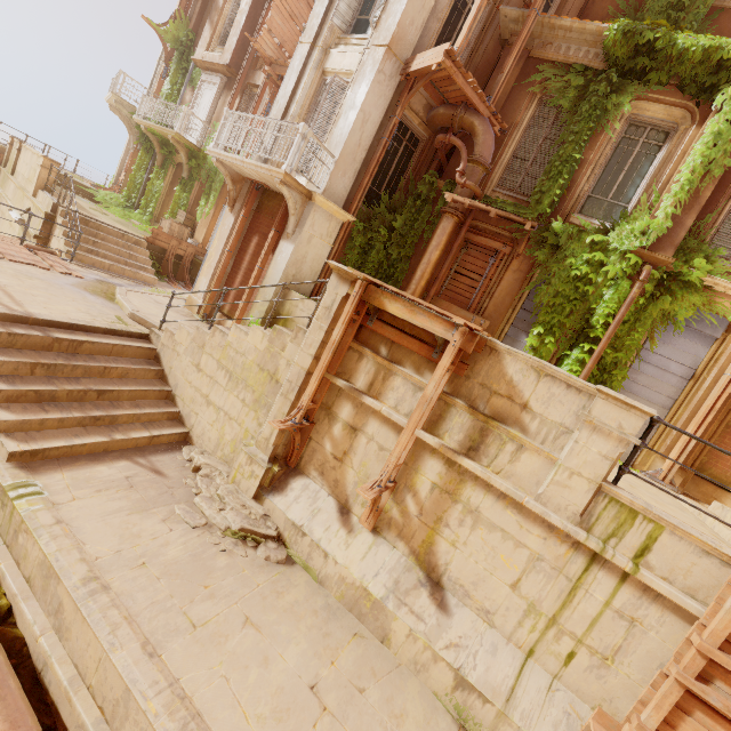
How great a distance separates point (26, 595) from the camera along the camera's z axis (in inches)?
171

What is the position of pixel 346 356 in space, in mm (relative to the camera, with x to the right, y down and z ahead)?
(-323, -147, 6266)

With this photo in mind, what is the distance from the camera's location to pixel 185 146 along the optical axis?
17000 mm

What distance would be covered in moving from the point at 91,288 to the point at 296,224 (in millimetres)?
5627

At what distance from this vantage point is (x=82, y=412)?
6.23 meters

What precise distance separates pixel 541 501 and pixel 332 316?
13.2ft

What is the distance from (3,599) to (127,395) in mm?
3491

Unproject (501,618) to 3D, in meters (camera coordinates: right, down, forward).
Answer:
(1.86, 3.44, 4.97)

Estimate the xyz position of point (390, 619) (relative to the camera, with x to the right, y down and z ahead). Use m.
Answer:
(0.35, 3.63, 5.22)

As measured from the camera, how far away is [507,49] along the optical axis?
9.91 m

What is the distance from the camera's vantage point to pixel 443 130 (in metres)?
10.8

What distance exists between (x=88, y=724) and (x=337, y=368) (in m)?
4.93

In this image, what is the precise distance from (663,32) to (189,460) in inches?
543

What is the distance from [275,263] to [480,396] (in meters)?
6.87

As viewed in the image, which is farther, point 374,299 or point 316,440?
point 316,440

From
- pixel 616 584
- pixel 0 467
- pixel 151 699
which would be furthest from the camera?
pixel 0 467

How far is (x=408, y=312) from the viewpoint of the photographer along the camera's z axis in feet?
17.7

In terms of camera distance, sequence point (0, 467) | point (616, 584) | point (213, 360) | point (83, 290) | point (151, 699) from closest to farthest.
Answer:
point (151, 699), point (616, 584), point (0, 467), point (213, 360), point (83, 290)

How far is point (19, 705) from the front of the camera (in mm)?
3553

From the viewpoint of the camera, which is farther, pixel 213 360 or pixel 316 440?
pixel 213 360

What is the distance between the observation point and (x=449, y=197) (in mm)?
9070

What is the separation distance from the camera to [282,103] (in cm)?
1057

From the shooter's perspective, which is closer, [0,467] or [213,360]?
[0,467]
